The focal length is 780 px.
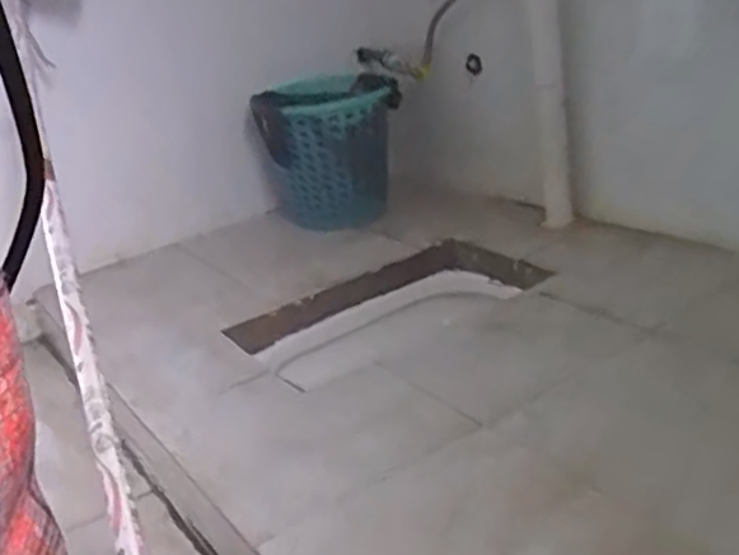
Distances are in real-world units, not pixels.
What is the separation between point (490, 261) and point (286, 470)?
72.8 cm

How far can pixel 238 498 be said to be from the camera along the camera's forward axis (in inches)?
32.64

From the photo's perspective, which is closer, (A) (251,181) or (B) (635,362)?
(B) (635,362)

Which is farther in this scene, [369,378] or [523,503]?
[369,378]

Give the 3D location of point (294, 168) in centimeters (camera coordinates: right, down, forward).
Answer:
(-15.5, -22.5, 159.6)

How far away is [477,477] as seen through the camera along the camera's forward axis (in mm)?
836

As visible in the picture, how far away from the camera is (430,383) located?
1.085 m

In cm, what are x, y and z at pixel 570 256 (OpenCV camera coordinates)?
(34.5, -3.6, 135.7)

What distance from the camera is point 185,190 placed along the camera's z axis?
5.442ft

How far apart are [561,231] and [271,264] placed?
2.027 feet

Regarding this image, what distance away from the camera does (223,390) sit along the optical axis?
1057 millimetres

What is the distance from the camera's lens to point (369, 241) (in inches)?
63.43

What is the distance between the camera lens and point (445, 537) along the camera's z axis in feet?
2.510

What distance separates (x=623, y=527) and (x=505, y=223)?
2.952 feet

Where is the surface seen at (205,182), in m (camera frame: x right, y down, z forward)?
(-0.351, -0.203, 1.645)

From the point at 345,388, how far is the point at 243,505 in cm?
31.5

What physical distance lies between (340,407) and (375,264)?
0.556 meters

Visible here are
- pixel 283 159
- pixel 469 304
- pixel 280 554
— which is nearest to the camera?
pixel 280 554

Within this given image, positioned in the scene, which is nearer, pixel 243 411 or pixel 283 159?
pixel 243 411

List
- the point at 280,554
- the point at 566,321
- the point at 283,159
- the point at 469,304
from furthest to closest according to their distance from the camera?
the point at 283,159 > the point at 469,304 > the point at 566,321 > the point at 280,554

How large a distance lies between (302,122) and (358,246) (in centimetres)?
27.8

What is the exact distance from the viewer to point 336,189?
5.244 feet

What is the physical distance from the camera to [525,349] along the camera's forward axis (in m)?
1.143
